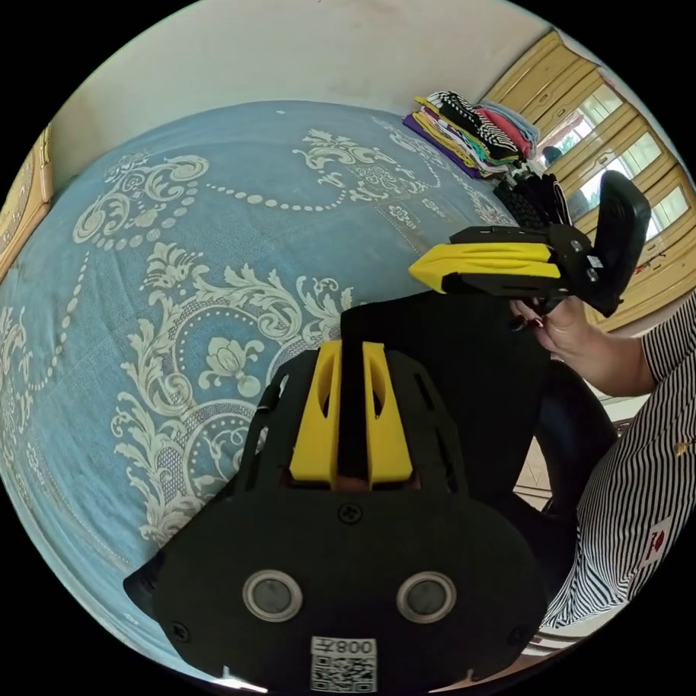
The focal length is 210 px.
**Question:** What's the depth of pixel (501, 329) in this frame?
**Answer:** 257 mm

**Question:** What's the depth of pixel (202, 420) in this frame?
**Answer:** 130 mm

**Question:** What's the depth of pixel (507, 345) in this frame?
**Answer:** 253 mm

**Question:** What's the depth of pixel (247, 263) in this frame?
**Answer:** 177 mm

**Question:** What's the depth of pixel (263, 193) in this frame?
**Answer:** 206 mm

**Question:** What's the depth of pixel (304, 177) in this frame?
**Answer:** 235 mm

